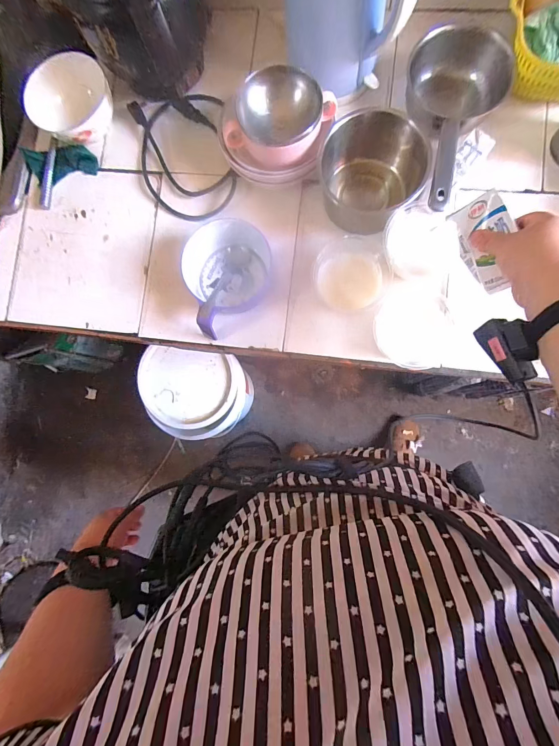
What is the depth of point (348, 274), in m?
0.506
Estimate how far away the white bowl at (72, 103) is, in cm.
58.6
